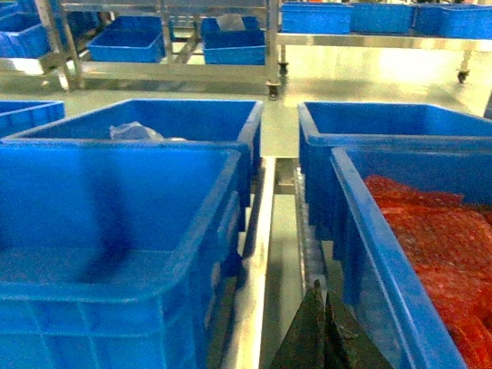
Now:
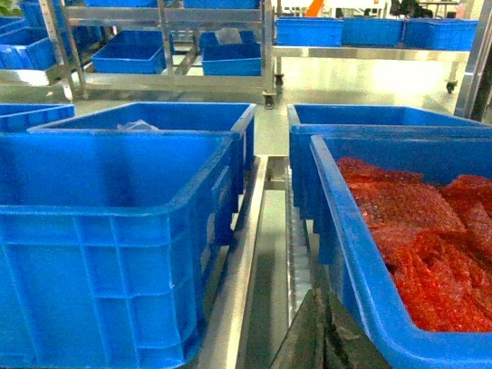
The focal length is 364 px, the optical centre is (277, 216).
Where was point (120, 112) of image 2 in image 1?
[113, 112]
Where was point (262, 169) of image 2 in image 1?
[270, 174]
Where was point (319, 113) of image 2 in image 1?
[333, 113]
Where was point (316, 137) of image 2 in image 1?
[338, 150]
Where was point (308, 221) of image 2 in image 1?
[326, 242]
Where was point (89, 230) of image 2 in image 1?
[52, 315]
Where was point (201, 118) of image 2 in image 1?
[203, 117]
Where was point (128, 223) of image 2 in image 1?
[105, 309]
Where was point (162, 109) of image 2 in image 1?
[159, 107]
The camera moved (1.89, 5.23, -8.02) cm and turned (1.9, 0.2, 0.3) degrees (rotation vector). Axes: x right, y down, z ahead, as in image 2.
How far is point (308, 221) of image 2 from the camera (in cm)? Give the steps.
In image 1: (326, 242)
Lens distortion: small
Corrected for the turn = (326, 242) rotated by (-1.9, -0.2, -0.3) degrees = (325, 254)
Disparity in y = 254 - 221 = 33 px
Pixels from centre = 254 - 216 = 38 px
Depth = (focal length * move down - pixels from centre * move ahead) / disparity = (364 * 5.23 - 38 * (-8.02)) / 33 = (1903.72 - (-304.76)) / 33 = 2208.48 / 33 = 66.9 cm
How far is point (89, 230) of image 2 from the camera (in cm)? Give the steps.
In image 1: (52, 315)
Lens distortion: small
Corrected for the turn = (52, 315) rotated by (-1.9, -0.2, -0.3) degrees = (49, 330)
Disparity in y = 330 - 230 = 100 px
Pixels from centre = 330 - 216 = 114 px
Depth = (focal length * move down - pixels from centre * move ahead) / disparity = (364 * 5.23 - 114 * (-8.02)) / 100 = (1903.72 - (-914.28)) / 100 = 2818 / 100 = 28.2 cm
